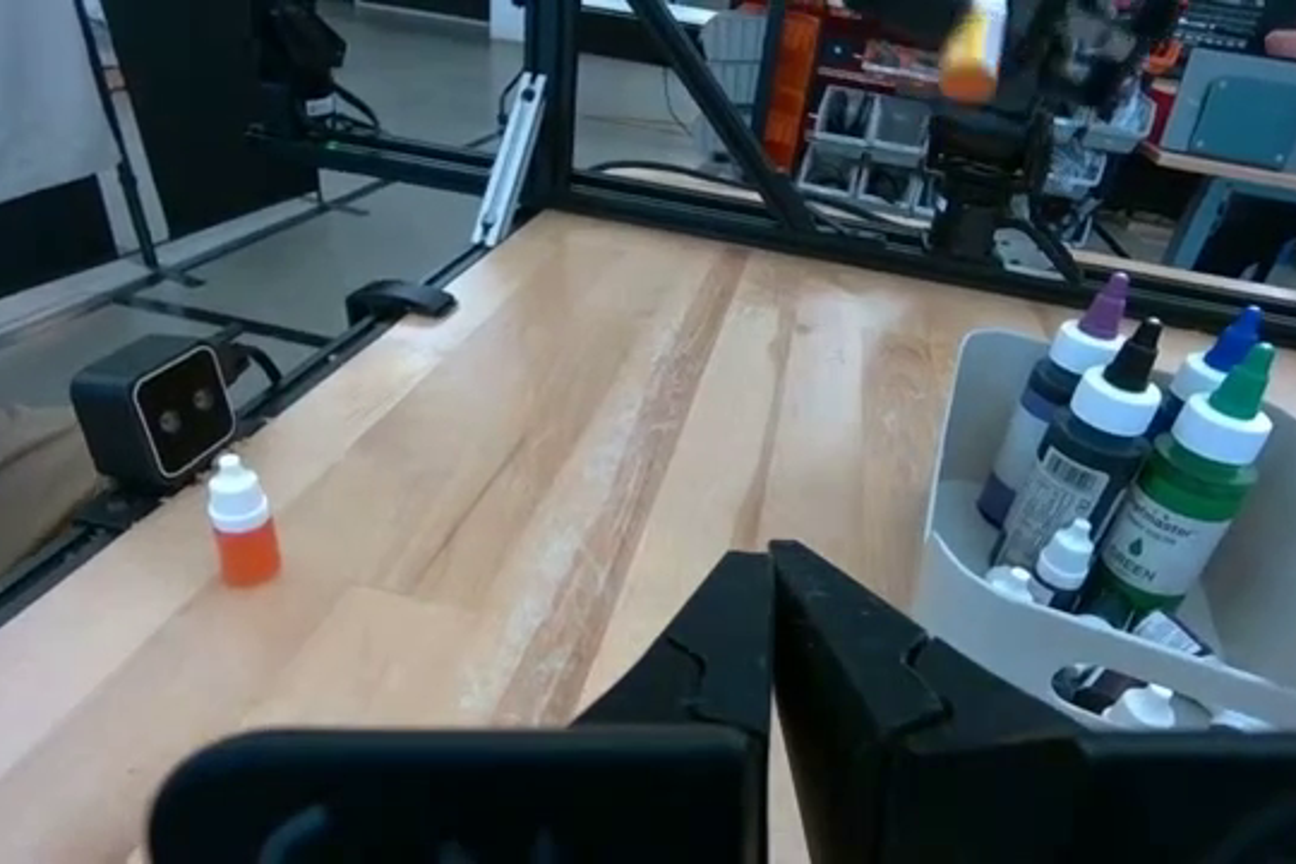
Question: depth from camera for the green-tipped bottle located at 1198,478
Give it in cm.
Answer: About 27.3 cm.

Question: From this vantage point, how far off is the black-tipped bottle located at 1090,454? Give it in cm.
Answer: About 28.3 cm.

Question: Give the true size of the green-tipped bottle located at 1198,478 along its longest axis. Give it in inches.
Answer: About 4.0 in.

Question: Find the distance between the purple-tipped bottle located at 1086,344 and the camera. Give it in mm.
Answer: About 311 mm.

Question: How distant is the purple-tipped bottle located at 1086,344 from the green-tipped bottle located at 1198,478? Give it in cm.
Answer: About 6.7 cm.

